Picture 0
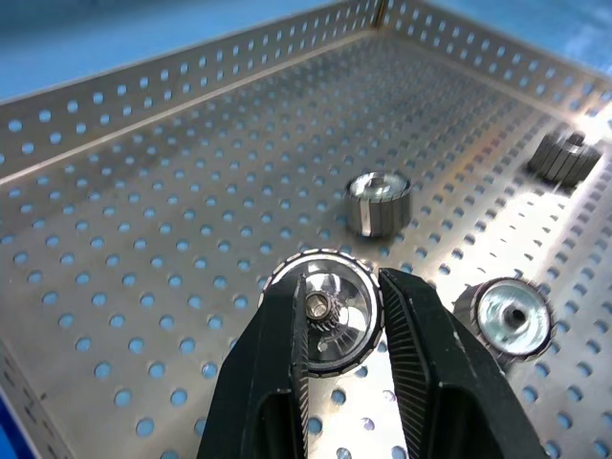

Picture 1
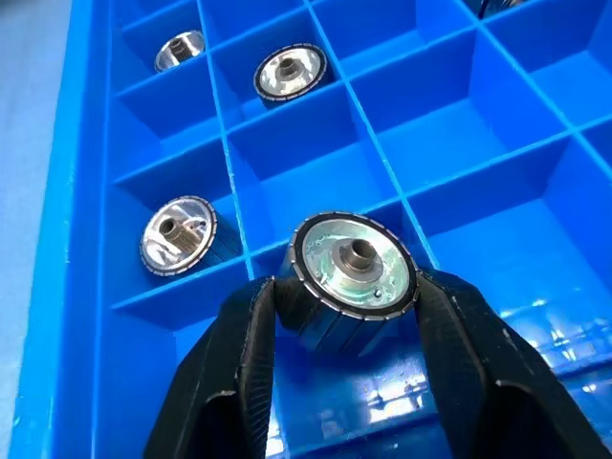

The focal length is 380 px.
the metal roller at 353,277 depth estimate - 10.1 cm.
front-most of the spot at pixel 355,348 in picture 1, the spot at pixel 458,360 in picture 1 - The spot at pixel 458,360 in picture 1.
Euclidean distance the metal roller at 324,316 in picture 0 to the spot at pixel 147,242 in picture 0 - 13.8 cm.
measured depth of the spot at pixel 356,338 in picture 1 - 10.3 cm.
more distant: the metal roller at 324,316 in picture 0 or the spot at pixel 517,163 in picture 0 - The spot at pixel 517,163 in picture 0.
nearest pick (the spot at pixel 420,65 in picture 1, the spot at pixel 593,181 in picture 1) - The spot at pixel 593,181 in picture 1.
